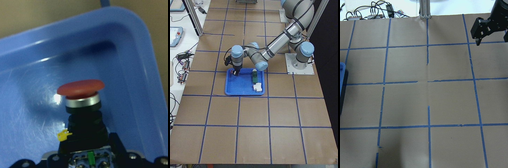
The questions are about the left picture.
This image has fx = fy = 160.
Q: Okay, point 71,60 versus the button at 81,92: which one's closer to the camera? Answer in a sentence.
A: I'd say the button at 81,92.
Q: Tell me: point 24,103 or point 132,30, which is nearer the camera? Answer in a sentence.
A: It's point 132,30.
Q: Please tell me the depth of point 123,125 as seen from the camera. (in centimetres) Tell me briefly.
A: Maybe 21 cm.
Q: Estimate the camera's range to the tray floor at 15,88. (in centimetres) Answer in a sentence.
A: It's roughly 19 cm from the lens.
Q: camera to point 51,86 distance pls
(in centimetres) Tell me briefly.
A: 20 cm.
